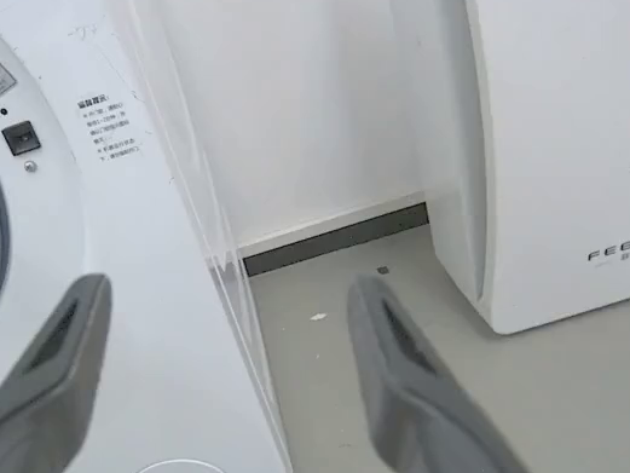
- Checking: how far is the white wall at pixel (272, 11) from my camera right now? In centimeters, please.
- 87.1 cm
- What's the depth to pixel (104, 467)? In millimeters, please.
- 568 mm
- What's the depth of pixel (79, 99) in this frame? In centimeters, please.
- 40.0 cm
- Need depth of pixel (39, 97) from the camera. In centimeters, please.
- 40.9 cm
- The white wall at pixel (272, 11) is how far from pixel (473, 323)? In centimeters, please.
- 52.3 cm
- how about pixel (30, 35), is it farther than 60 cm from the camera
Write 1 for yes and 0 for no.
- 0
